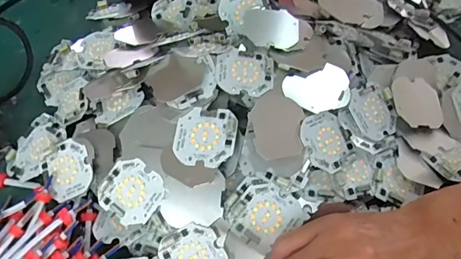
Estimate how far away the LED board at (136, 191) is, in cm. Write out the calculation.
Opposite edges: (158, 173), (120, 222)
Physical size ≈ 4.8 cm
Size in the image = √((158 − 120)² + (222 − 173)²) = 62 px
Focal length ≈ 410 px
Distance from the camera = focal length × physical size / size in the image = 410 × 4.8 / 62 = 31.7 cm
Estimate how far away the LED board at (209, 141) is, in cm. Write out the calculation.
Opposite edges: (173, 137), (236, 137)
Physical size ≈ 4.8 cm
Size in the image = 236 − 173 = 63 px
Distance from the camera = focal length × physical size / size in the image = 410 × 4.8 / 63 = 31.2 cm
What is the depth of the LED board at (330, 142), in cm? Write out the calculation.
Opposite edges: (309, 115), (340, 169)
Physical size ≈ 4.9 cm
Size in the image = √((340 − 309)² + (169 − 115)²) = 62 px
Distance from the camera = focal length × physical size / size in the image = 410 × 4.9 / 62 = 32.4 cm
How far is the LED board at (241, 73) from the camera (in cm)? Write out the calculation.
Opposite edges: (215, 73), (273, 73)
Physical size ≈ 4.8 cm
Size in the image = 273 − 215 = 58 px
Distance from the camera = focal length × physical size / size in the image = 410 × 4.8 / 58 = 33.9 cm
